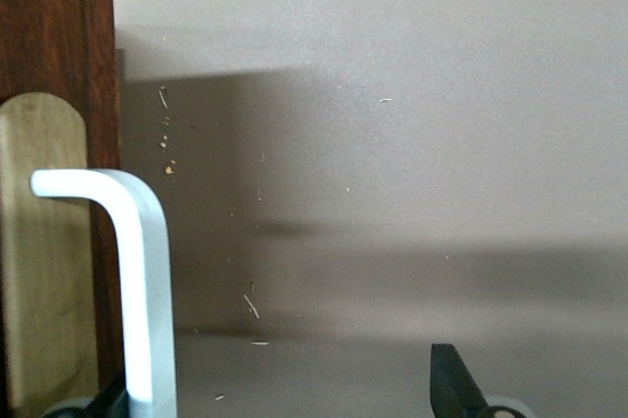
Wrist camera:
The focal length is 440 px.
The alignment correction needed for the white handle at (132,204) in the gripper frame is 39 millimeters to the left and 62 millimeters up.
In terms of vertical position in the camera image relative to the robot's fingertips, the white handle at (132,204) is further up.
